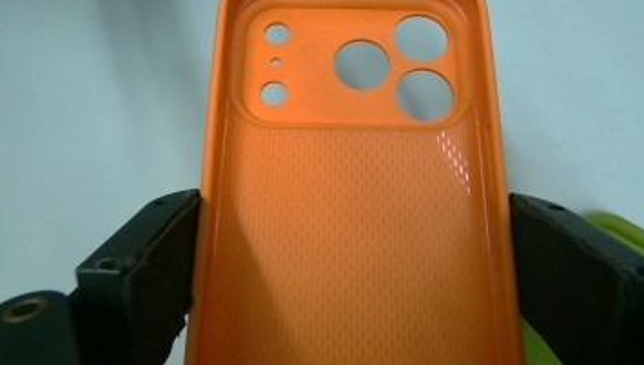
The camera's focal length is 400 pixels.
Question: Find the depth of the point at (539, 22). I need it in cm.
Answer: 18.9

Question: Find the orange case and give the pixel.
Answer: (349, 238)

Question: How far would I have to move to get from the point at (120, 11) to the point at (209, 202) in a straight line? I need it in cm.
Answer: 14.9

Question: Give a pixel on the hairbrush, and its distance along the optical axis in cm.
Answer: hairbrush not visible

